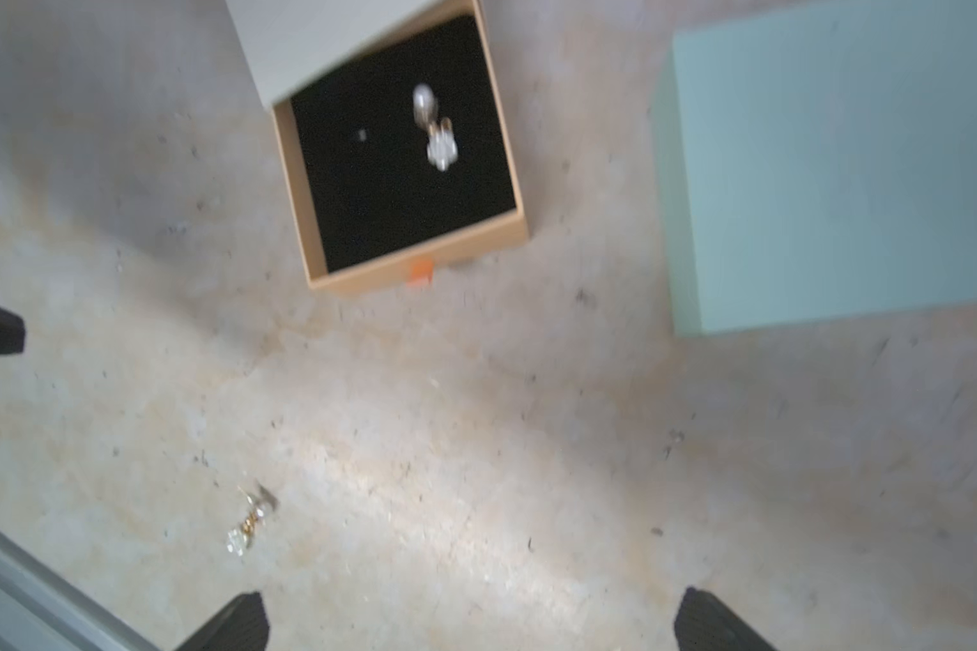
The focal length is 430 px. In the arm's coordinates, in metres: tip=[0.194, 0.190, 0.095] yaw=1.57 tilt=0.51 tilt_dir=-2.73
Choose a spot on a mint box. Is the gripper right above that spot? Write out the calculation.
Mint box: at (852, 149)
Spot straight below the gripper: (524, 482)
Offset right in the image ≈ 0.102 m
Offset up in the image ≈ 0.109 m
Image right, in the arm's axes = (cos(yaw), sin(yaw)) = (cos(1.57), sin(1.57)) = (0.001, 1.000)
Image up, in the arm's axes = (-sin(yaw), cos(yaw)) = (-1.000, 0.001)
Move = offset right × image right + offset up × image up = 0.102 × (0.001, 1.000) + 0.109 × (-1.000, 0.001) = (-0.109, 0.102) m
Target = tip + move = (0.194, 0.190) + (-0.109, 0.102) = (0.085, 0.292) m
Length of the move = √((-0.109)² + 0.102²) = 0.149 m
Lined up (within 0.02 m)? 0.149 ≥ 0.02, so no
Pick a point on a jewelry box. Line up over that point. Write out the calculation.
Jewelry box: at (335, 15)
Spot straight below the gripper: (524, 482)
Offset right in the image ≈ -0.068 m
Offset up in the image ≈ 0.170 m
Image right, in the arm's axes = (cos(yaw), sin(yaw)) = (cos(1.57), sin(1.57)) = (0.001, 1.000)
Image up, in the arm's axes = (-sin(yaw), cos(yaw)) = (-1.000, 0.001)
Move = offset right × image right + offset up × image up = -0.068 × (0.001, 1.000) + 0.170 × (-1.000, 0.001) = (-0.170, -0.068) m
Target = tip + move = (0.194, 0.190) + (-0.170, -0.068) = (0.024, 0.122) m
Length of the move = √((-0.170)² + (-0.068)²) = 0.183 m
Lined up already (within 0.02 m)? 0.183 ≥ 0.02, so no
